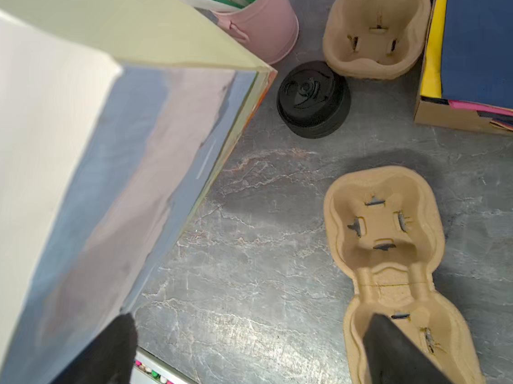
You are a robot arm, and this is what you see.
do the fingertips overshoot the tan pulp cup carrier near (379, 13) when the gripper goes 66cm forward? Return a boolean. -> true
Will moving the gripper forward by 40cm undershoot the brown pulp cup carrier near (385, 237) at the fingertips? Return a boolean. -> false
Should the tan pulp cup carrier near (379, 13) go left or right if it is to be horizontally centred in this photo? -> left
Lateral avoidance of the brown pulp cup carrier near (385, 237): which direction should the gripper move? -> left
